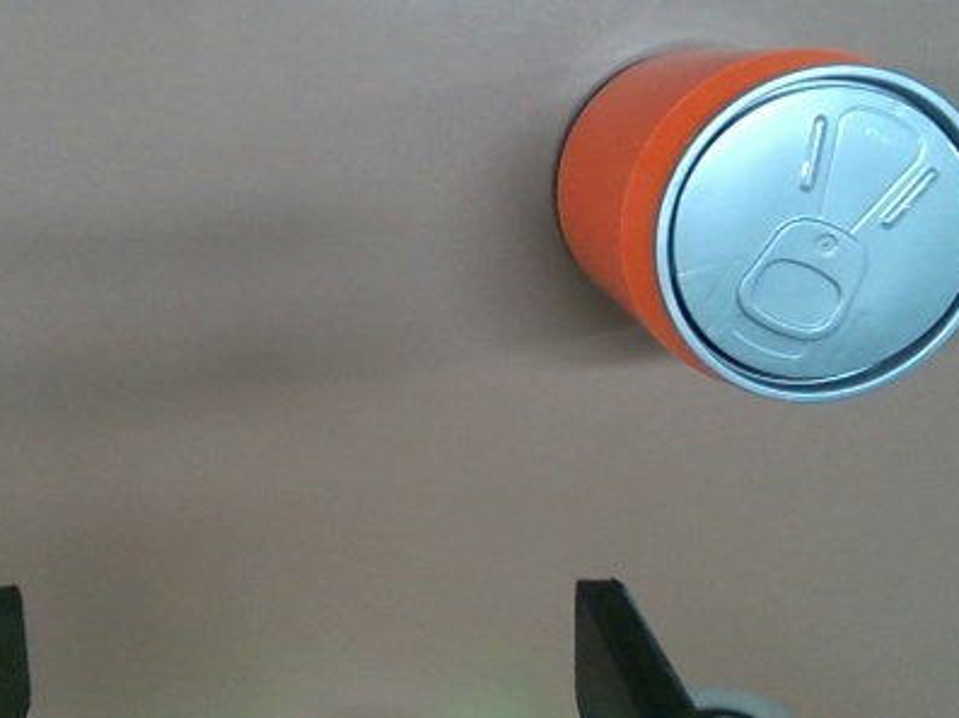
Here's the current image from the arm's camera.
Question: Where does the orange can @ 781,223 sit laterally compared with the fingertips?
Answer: Right: 8.5 inches.

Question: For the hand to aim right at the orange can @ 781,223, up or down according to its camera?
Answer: Up.

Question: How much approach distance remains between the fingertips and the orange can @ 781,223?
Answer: 11.5 inches.

